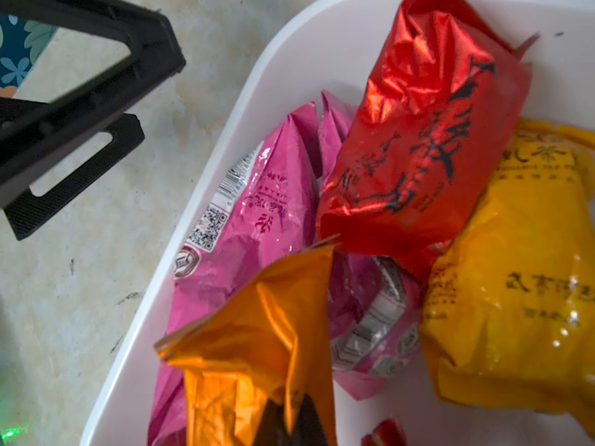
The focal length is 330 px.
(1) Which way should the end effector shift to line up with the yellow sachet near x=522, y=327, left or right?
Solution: right
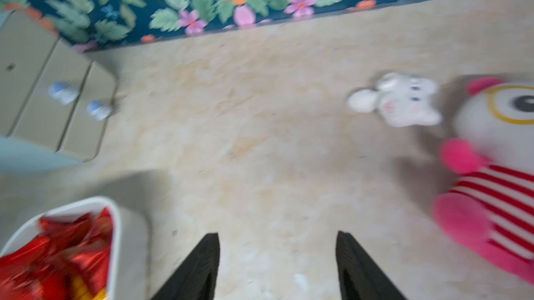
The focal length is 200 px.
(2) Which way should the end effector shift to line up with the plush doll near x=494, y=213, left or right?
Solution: right
